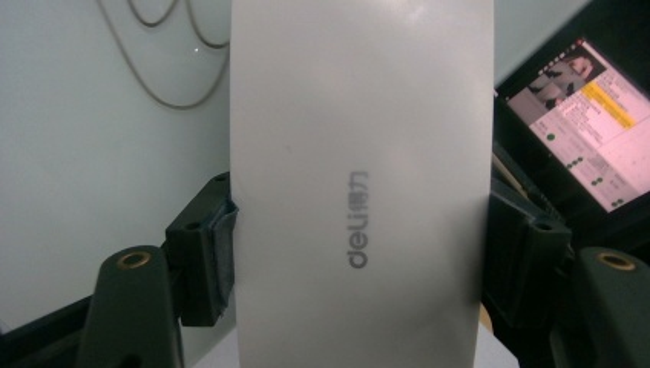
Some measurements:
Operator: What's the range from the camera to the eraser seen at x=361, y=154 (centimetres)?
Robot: 8.2 cm.
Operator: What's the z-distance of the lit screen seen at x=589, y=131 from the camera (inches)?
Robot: 48.1 in.
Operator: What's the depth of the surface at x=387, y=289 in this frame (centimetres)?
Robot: 8.5 cm.
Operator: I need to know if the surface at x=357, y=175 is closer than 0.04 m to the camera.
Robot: No.
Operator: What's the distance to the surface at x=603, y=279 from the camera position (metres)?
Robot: 0.060 m.
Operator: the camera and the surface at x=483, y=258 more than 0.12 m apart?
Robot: No.
